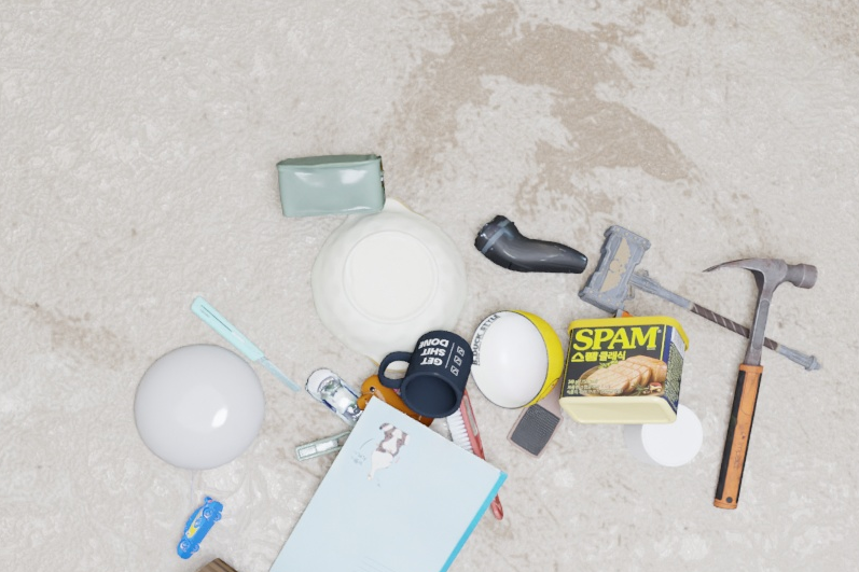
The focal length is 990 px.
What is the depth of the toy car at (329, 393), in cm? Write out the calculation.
Edges: (309, 374), (360, 413)
Real size across the view ~ 7.7 cm
Apparent size = sqrt((360 - 309)**2 + (413 - 374)**2) = 64 px
Depth = focal length * real size / apparent size = 990 * 7.7 / 64 = 119.1 cm
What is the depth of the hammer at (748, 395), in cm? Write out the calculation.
Edges: (727, 261), (737, 506)
Real size across the view ~ 30.1 cm
Apparent size = sqrt((737 - 727)**2 + (506 - 261)**2) = 245 px
Depth = focal length * real size / apparent size = 990 * 30.1 / 245 = 121.6 cm
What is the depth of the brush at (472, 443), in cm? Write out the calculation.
Edges: (463, 395), (499, 519)
Real size across the view ~ 15.7 cm
Apparent size = sqrt((499 - 463)**2 + (519 - 395)**2) = 129 px
Depth = focal length * real size / apparent size = 990 * 15.7 / 129 = 120.5 cm
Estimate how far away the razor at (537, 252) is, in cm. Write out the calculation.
Edges: (481, 227), (580, 273)
Real size across the view ~ 13.4 cm
Apparent size = sqrt((580 - 481)**2 + (273 - 227)**2) = 109 px
Depth = focal length * real size / apparent size = 990 * 13.4 / 109 = 121.7 cm
